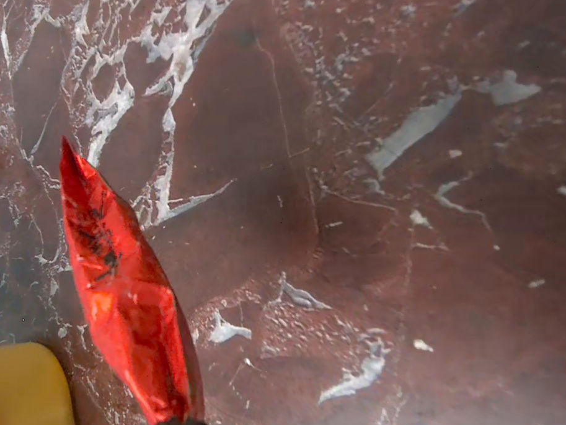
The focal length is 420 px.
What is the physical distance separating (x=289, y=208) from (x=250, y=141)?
34mm

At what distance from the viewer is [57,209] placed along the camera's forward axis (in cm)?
27.7

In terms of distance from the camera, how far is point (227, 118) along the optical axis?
0.644 ft

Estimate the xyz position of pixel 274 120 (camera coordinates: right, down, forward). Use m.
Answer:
(-0.005, -0.037, 0.183)

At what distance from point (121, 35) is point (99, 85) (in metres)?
0.034

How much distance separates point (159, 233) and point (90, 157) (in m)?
0.079

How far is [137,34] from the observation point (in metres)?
0.226

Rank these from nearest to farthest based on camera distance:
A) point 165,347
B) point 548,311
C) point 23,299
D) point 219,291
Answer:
point 165,347, point 548,311, point 219,291, point 23,299

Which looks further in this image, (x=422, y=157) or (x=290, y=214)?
(x=290, y=214)

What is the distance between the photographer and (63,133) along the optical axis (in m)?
0.270

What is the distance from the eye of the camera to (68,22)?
0.860 ft

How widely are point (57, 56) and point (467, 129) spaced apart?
26.1cm

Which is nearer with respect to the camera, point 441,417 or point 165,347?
point 165,347

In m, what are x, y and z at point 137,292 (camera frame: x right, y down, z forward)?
(-0.038, 0.019, 0.103)

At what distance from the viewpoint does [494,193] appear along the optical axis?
147mm

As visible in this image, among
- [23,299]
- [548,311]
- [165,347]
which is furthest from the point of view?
[23,299]

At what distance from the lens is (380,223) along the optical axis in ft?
0.537

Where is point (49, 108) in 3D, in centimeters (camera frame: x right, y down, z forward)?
(-17.3, -7.3, 27.9)

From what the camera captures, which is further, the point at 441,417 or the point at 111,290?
the point at 441,417

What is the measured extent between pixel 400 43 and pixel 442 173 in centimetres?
4.4

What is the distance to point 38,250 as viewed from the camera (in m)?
0.295

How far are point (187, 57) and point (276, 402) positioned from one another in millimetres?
159

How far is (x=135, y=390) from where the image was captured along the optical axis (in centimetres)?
9.6
